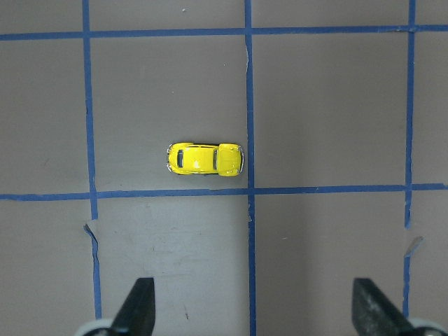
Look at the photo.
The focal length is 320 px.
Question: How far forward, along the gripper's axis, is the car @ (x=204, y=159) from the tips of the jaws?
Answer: 31.6 cm.

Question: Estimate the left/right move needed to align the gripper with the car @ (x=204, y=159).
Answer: 4.4 cm to the left.

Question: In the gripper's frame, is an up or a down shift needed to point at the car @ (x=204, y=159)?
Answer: Up.

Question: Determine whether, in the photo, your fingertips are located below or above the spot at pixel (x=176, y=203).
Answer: Below.

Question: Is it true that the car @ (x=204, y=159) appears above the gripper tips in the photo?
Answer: Yes.

